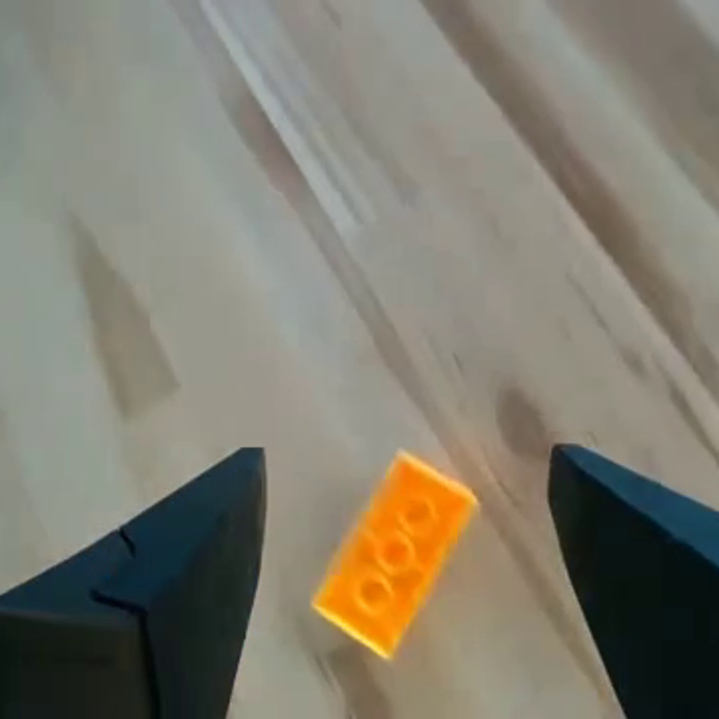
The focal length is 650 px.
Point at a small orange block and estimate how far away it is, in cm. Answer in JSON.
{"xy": [392, 556], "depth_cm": 23.4}
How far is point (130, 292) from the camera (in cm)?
30.1
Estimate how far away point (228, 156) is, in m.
0.305
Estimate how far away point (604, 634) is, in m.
0.088
